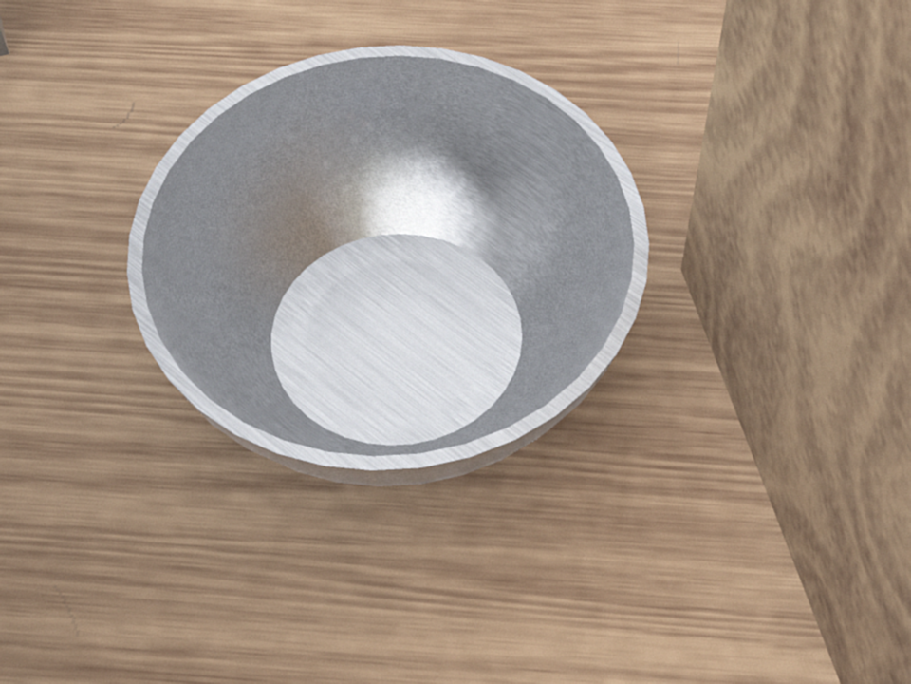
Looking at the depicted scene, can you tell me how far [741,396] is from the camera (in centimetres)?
35.5

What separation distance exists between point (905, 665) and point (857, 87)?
0.340 feet

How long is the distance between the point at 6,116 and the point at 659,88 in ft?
0.543

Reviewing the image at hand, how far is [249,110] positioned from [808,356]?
5.41 inches

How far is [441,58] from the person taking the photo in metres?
0.365

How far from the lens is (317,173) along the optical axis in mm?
379

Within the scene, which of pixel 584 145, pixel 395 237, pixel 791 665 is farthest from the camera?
pixel 395 237

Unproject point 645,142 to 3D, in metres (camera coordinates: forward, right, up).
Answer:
(0.404, 0.047, 0.049)

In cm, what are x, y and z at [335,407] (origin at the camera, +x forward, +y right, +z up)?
(36.0, -2.7, -1.4)

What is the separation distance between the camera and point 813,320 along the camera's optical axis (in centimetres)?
29.8

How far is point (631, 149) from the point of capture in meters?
0.403

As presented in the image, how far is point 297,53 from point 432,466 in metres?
0.153

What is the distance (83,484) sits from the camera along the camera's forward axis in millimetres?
355

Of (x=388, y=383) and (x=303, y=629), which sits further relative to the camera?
(x=388, y=383)

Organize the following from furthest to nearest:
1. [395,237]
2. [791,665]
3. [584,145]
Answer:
[395,237]
[584,145]
[791,665]

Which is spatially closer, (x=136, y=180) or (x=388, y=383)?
(x=388, y=383)

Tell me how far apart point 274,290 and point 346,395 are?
0.032 m

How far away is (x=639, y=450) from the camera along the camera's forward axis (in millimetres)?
357

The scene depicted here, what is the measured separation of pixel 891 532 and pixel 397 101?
0.511 ft

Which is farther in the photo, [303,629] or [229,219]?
[229,219]

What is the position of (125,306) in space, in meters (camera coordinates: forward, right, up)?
(0.380, -0.077, 0.008)

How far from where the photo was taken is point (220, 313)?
1.187 ft

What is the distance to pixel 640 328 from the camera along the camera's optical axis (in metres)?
0.374
